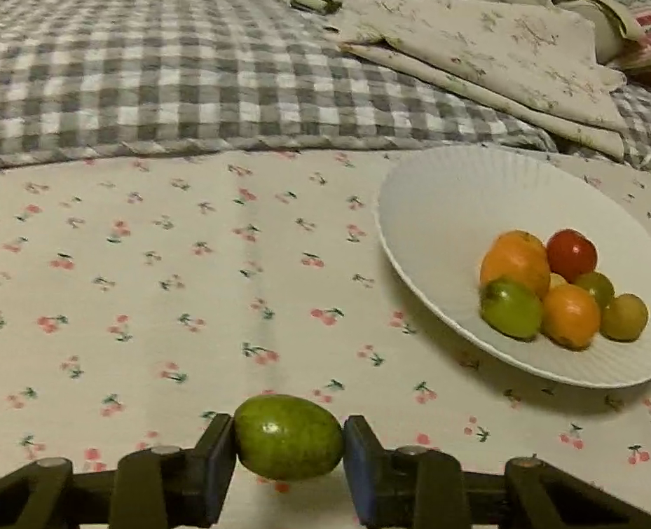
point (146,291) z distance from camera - 27.7cm
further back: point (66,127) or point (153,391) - Point (66,127)
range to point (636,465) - 23.0cm
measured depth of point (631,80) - 60.2cm
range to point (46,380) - 22.6cm
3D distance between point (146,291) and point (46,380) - 7.6cm
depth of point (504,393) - 25.8cm
